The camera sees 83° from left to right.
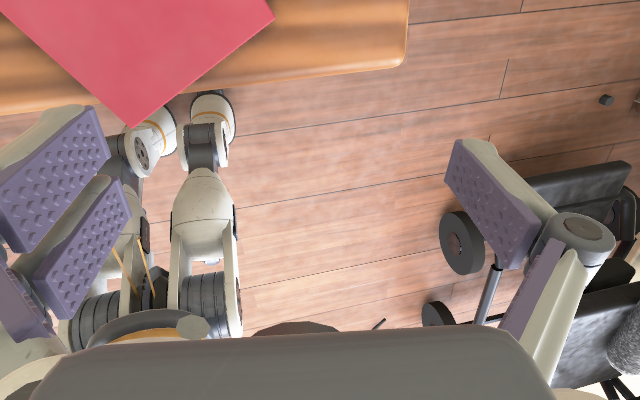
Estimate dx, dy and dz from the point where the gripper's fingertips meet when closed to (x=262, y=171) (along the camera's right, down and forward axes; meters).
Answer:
(-0.188, -0.085, 1.118)

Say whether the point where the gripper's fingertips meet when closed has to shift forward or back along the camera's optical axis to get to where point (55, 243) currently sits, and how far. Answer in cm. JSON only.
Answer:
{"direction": "back", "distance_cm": 3.2}

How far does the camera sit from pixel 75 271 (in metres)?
0.103

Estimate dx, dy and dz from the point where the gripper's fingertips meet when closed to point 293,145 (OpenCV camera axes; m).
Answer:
(-0.078, -0.171, 1.089)

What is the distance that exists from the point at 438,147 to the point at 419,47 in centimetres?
38.8

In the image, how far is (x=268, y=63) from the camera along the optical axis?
33.4 cm

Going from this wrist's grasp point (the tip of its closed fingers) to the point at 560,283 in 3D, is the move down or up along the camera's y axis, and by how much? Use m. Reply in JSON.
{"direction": "down", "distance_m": 0.032}

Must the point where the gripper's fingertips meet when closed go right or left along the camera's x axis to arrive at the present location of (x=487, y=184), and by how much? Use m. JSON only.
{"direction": "right", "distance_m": 0.063}

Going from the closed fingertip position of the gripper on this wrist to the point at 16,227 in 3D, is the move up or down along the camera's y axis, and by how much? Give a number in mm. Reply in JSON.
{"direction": "down", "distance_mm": 20}

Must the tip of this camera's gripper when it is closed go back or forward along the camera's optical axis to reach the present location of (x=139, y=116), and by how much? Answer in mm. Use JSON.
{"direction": "forward", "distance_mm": 184}

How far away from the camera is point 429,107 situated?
4.118 ft

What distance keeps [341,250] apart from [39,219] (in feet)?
4.886

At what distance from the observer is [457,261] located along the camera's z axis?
1.481 metres

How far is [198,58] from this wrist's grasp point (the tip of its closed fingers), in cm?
21.7

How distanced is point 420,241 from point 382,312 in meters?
0.483

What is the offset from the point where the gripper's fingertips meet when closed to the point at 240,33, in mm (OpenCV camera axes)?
(-54, -123, 165)

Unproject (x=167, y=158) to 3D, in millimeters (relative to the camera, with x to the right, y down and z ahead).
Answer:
(-485, -132, 1147)

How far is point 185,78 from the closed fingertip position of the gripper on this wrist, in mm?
221

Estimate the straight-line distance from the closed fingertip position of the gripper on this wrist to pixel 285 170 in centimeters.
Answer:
114.5

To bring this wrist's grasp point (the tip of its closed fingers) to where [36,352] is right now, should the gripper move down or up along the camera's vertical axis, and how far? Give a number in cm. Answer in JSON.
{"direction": "down", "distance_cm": 3.6}
